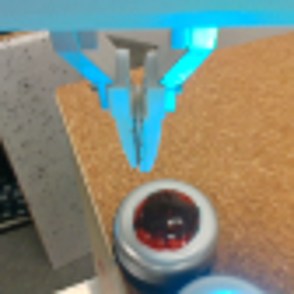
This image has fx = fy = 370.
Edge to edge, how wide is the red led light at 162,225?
3.7 cm

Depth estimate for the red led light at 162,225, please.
22.4 cm

